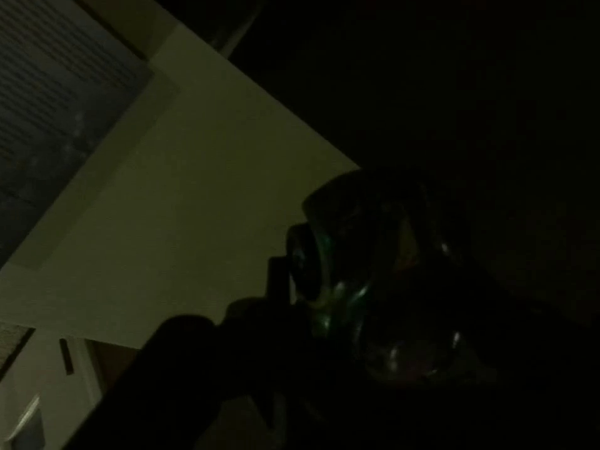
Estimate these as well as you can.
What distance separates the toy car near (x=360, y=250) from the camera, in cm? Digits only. 13.7
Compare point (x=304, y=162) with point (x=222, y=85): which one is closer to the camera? point (x=222, y=85)
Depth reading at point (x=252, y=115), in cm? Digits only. 36.8
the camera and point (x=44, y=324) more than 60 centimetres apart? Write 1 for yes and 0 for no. 0
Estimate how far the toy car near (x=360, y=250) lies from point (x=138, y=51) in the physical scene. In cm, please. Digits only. 23.4
